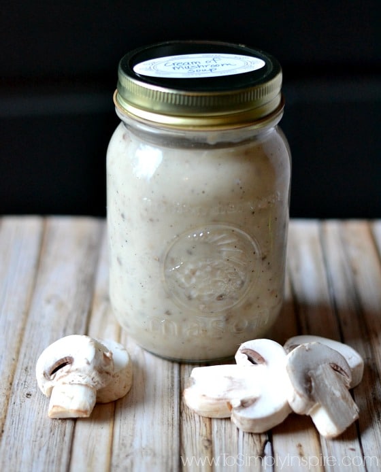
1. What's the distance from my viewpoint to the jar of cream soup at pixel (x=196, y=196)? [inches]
around 17.0 in
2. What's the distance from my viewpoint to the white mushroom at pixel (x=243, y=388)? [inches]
around 17.3 in
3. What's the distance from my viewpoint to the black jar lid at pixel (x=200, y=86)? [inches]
around 16.8 in
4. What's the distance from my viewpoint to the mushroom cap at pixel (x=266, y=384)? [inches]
around 17.3 in
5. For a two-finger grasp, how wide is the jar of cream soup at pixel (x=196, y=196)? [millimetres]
around 75 mm
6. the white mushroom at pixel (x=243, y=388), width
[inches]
around 1.4 in
